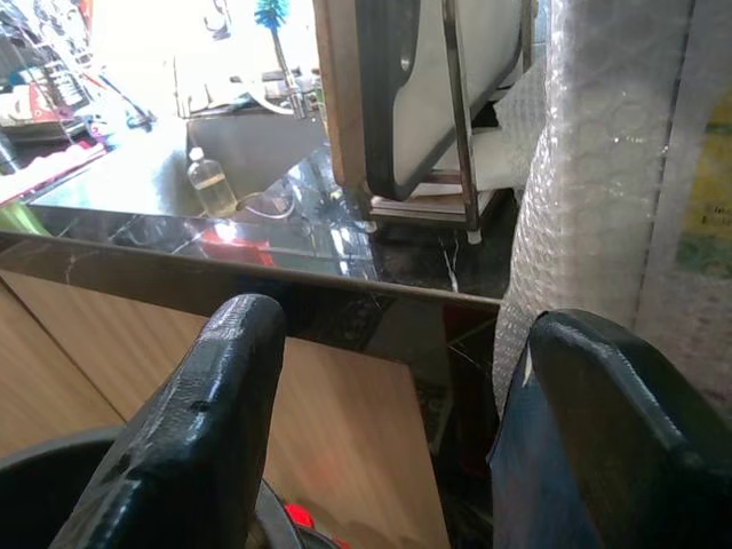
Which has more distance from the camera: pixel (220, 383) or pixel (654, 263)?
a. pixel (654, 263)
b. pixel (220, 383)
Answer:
a.
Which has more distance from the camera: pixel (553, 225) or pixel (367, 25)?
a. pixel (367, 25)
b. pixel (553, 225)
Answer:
a.
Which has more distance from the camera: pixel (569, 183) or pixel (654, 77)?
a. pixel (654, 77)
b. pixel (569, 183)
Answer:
b.
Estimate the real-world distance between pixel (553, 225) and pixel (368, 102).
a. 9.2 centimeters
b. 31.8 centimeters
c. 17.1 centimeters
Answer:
c.
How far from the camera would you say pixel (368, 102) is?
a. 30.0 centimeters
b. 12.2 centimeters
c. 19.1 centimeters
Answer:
a.
